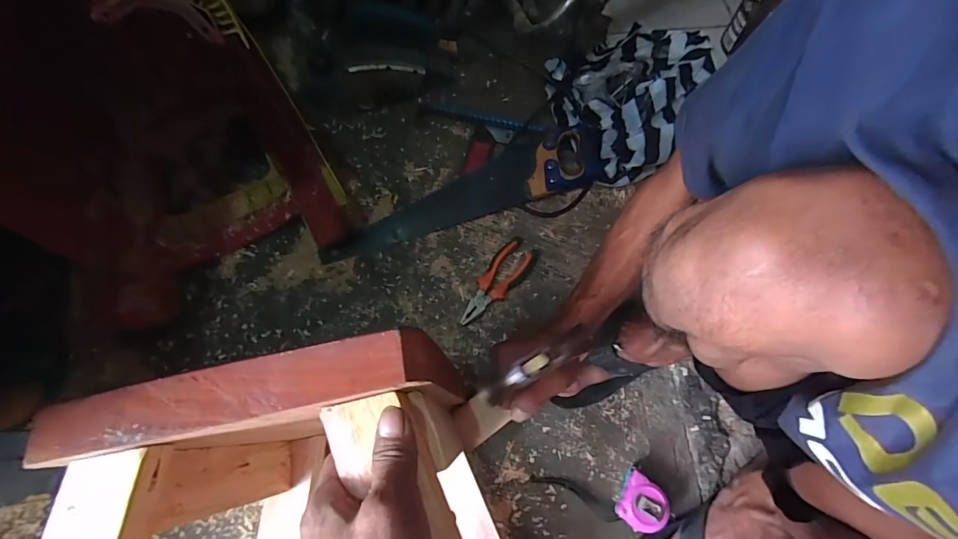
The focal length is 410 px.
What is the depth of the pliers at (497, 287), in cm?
63.5
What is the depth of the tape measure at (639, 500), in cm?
52.0
